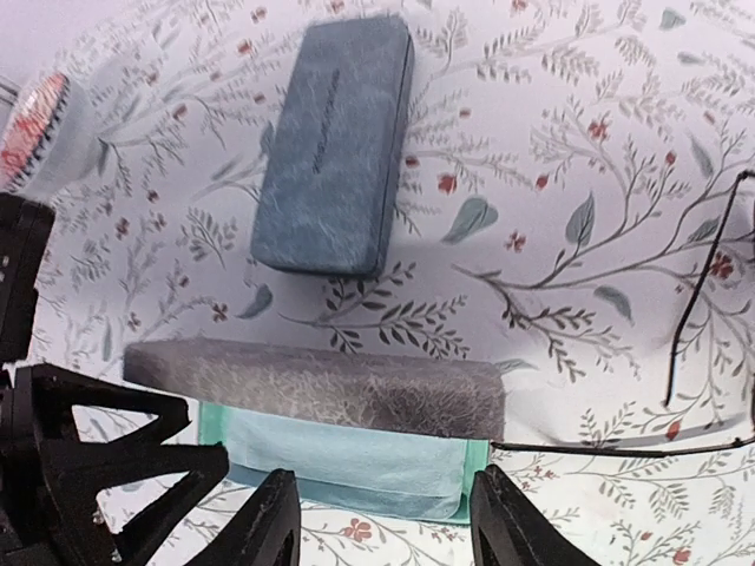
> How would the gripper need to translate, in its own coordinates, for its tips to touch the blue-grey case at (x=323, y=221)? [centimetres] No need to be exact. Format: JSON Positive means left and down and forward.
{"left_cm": 3, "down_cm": -3, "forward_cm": 12}
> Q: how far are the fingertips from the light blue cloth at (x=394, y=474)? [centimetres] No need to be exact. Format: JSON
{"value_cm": 10}
